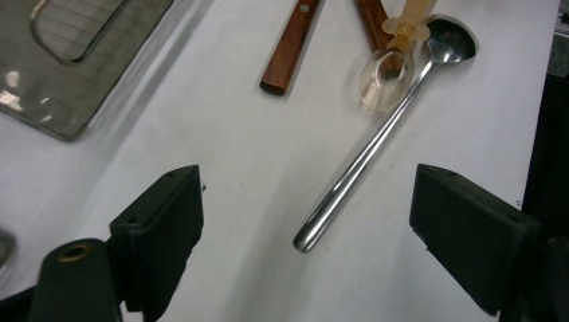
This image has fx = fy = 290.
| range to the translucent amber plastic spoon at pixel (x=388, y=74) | 17.4 cm |
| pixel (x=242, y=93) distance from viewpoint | 18.0 cm |
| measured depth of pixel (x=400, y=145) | 16.8 cm |
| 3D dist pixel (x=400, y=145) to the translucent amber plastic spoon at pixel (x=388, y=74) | 4.4 cm |
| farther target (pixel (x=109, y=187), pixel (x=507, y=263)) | pixel (x=109, y=187) |
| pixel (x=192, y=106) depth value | 17.7 cm |
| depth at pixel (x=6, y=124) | 17.4 cm |
